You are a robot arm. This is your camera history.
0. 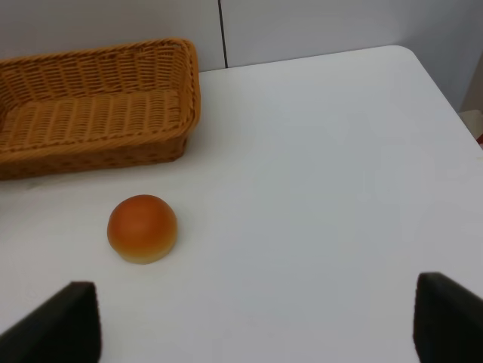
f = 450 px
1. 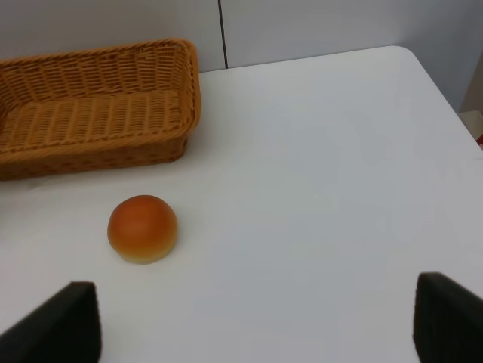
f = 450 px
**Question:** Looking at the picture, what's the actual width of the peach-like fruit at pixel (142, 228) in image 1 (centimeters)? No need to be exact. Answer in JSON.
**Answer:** {"result_cm": 7}

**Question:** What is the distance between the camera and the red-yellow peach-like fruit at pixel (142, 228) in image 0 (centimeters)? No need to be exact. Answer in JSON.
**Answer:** {"result_cm": 42}

